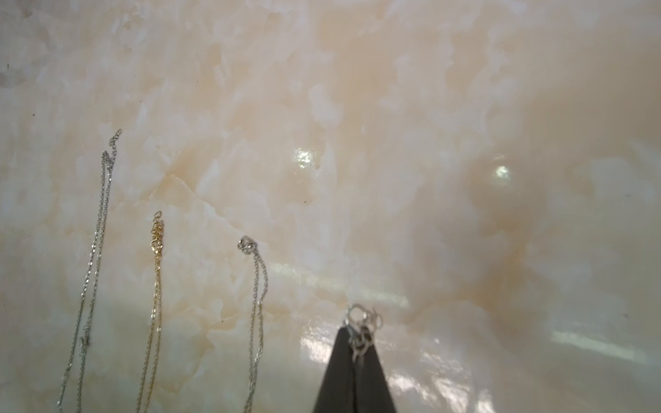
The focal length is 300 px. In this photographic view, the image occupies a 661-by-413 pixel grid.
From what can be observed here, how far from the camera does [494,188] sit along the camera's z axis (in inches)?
4.69

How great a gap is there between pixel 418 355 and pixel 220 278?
4.75 inches

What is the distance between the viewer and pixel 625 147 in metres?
0.099

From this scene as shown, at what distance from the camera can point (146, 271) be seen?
221 millimetres

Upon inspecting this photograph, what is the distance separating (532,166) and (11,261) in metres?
0.437

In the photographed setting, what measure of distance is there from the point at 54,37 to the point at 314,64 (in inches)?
11.33

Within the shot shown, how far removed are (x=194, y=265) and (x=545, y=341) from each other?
0.190 meters

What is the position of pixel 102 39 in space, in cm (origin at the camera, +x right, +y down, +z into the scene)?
(-18.6, -12.9, 24.8)

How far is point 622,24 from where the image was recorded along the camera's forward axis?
3.83 inches

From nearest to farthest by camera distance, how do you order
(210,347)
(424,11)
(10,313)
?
(424,11), (210,347), (10,313)

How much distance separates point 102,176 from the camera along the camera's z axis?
0.247 metres

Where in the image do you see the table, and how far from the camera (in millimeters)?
(489,107), 119 millimeters

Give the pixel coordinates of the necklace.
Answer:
[355, 315]

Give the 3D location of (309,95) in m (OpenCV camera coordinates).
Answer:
(-0.011, -0.057, 0.159)

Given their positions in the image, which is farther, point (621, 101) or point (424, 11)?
point (424, 11)

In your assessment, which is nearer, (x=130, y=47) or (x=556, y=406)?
(x=556, y=406)

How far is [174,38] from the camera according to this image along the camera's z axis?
20.9 cm

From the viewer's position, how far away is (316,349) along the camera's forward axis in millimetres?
160

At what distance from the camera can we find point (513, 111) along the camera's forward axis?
0.115 m
